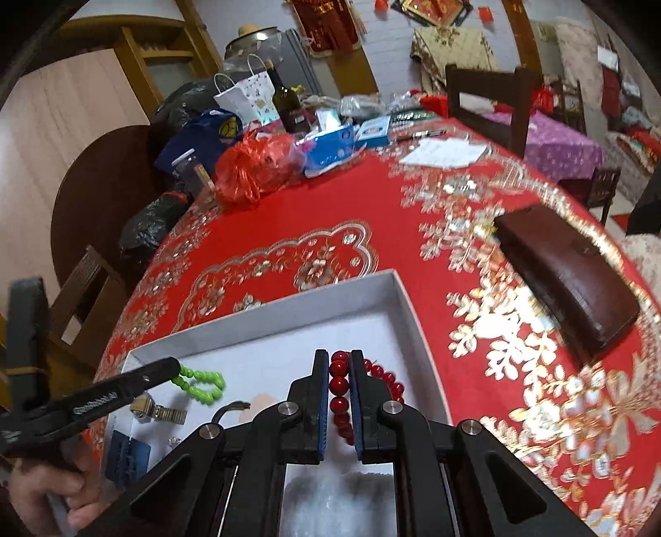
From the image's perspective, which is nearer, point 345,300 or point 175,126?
point 345,300

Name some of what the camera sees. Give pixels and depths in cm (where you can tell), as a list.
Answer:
- dark brown box (566, 276)
- bottle (286, 98): 58.3 cm
- red bead bracelet (339, 384)

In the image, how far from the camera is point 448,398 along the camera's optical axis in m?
0.142

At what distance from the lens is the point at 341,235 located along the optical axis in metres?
0.301

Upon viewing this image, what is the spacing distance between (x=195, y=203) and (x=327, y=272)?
0.627 m

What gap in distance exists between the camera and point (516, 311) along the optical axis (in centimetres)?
16.0

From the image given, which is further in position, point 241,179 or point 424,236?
point 241,179

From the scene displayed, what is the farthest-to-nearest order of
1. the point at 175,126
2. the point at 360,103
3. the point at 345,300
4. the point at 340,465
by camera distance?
the point at 175,126 → the point at 360,103 → the point at 345,300 → the point at 340,465

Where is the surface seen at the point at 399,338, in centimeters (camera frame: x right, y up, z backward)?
(5.0, -3.3, -18.2)

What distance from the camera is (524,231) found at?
0.182 m

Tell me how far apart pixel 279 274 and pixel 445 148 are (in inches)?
14.97

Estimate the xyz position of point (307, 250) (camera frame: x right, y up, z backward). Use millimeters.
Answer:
(-30, 53, -305)

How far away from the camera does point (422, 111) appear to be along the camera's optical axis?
613 millimetres

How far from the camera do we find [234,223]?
1.521ft

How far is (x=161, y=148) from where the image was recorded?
0.988 meters

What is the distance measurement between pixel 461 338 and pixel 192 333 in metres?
0.244

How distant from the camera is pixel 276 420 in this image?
70 mm

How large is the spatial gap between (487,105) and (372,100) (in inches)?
87.09
